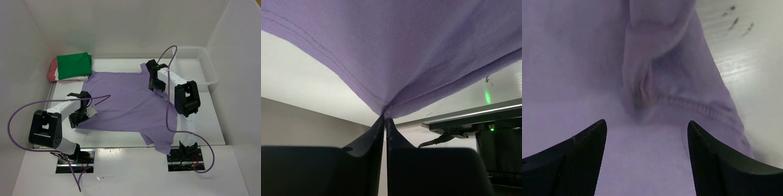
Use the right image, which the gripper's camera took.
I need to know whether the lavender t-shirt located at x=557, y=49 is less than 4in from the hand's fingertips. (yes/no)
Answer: yes
